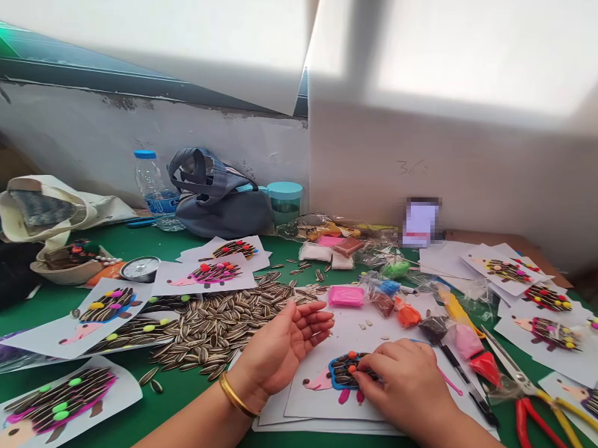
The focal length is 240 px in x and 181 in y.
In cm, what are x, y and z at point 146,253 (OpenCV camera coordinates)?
(-30.7, 8.6, 58.6)

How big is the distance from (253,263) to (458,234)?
52.0 cm

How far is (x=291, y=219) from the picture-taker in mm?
571

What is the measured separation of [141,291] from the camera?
47.5 centimetres

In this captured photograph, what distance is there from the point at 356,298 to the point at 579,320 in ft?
1.301

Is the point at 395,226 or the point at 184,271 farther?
the point at 395,226

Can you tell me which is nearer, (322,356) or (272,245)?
(322,356)

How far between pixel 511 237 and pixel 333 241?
496 millimetres

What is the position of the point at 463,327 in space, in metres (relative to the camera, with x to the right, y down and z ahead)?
(0.260, 0.221, 0.320)

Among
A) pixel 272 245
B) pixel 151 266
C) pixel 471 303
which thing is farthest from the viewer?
pixel 272 245

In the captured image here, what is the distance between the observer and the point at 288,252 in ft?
1.790

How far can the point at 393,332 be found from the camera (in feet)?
1.184

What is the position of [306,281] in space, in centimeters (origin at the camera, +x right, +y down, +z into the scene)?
(1.8, 15.5, 48.2)

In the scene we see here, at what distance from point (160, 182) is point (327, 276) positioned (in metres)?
0.437

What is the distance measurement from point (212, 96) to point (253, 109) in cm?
7.1

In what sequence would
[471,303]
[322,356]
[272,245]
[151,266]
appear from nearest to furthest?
1. [322,356]
2. [471,303]
3. [151,266]
4. [272,245]

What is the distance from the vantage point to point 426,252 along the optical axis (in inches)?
20.32

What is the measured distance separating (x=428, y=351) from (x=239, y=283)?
1.147 feet

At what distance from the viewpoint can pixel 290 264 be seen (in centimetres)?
52.4

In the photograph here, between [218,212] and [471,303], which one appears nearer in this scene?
[471,303]

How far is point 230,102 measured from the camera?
1.590ft

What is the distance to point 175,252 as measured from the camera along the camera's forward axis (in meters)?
0.581

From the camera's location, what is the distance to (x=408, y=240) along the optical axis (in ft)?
1.935
